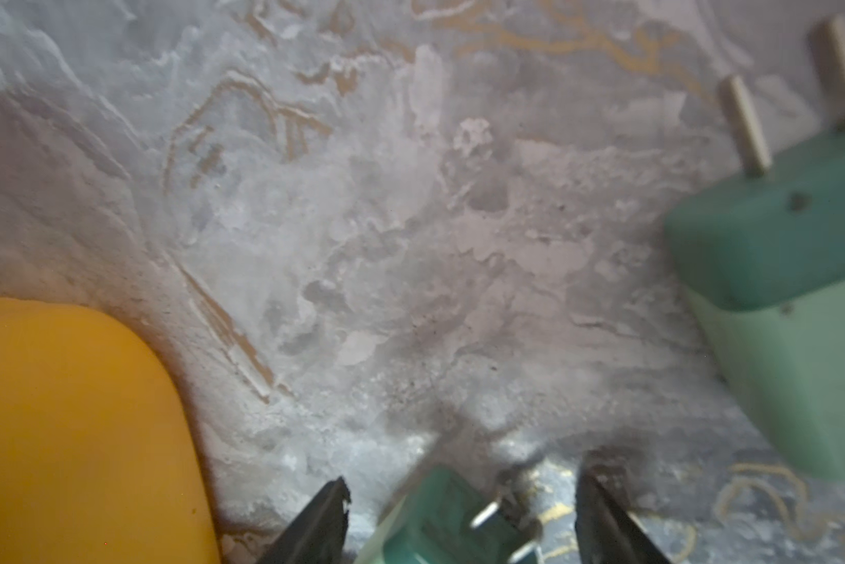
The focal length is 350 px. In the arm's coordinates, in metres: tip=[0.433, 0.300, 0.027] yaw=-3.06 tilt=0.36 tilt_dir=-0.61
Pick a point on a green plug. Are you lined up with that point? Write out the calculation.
Green plug: pixel (439, 555)
Where the gripper would land: (468, 502)
Error right in the image ~ -0.002 m
Error up in the image ~ -0.001 m
Image right, in the arm's axes = (cos(yaw), sin(yaw)) = (cos(-3.06), sin(-3.06)) = (-0.997, -0.082)
Image up, in the arm's axes = (-sin(yaw), cos(yaw)) = (0.082, -0.997)
Move = error right * image right + error up * image up = -0.002 * (-0.997, -0.082) + (-0.001) * (0.082, -0.997) = (0.002, 0.001) m
New position = tip + move = (0.433, 0.300) + (0.002, 0.001) = (0.435, 0.301) m
Distance to move = sqrt(0.002**2 + 0.001**2) = 0.002 m
Lined up (within 0.02 m)? 0.002 < 0.02, so yes
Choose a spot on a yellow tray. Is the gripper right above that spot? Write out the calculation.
Yellow tray: pixel (80, 454)
Where the gripper would land: (468, 502)
Error right in the image ~ -0.102 m
Error up in the image ~ 0.011 m
Image right, in the arm's axes = (cos(yaw), sin(yaw)) = (cos(-3.06), sin(-3.06)) = (-0.997, -0.082)
Image up, in the arm's axes = (-sin(yaw), cos(yaw)) = (0.082, -0.997)
Move = error right * image right + error up * image up = -0.102 * (-0.997, -0.082) + 0.011 * (0.082, -0.997) = (0.103, -0.003) m
New position = tip + move = (0.433, 0.300) + (0.103, -0.003) = (0.536, 0.297) m
Distance to move = sqrt(0.103**2 + (-0.003)**2) = 0.103 m
Lined up (within 0.02 m)? 0.103 >= 0.02, so no
